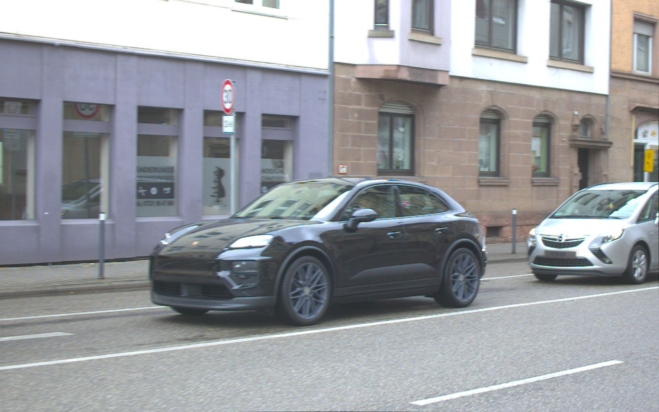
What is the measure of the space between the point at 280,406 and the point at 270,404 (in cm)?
13

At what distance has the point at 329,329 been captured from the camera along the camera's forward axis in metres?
12.4

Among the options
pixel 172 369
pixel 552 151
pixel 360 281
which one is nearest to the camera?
pixel 172 369

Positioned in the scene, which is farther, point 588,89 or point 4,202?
point 588,89

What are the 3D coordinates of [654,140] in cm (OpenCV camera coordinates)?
(1011, -190, 3643)

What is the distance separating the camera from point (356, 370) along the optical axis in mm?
9827

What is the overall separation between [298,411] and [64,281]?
10.4 m

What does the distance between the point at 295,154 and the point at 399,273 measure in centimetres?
1144

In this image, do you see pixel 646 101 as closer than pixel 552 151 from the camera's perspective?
No

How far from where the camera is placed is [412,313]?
1436 cm

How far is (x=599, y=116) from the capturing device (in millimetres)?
33434

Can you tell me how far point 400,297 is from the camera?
532 inches

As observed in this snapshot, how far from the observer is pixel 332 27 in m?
24.7

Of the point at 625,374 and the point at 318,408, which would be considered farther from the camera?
the point at 625,374

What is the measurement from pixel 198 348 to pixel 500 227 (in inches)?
768

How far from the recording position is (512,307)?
15.1m

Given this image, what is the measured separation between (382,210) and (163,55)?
8.54 metres

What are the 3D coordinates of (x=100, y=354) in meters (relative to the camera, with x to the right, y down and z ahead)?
(-2.04, 1.36, 10.55)

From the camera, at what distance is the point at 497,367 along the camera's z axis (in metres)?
10.4

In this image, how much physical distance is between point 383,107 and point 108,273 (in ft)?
29.7

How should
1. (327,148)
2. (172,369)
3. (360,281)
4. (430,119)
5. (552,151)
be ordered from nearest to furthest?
(172,369) → (360,281) → (327,148) → (430,119) → (552,151)

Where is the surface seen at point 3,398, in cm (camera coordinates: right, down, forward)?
(-230, 138, 834)

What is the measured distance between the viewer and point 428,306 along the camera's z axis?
15.2 m
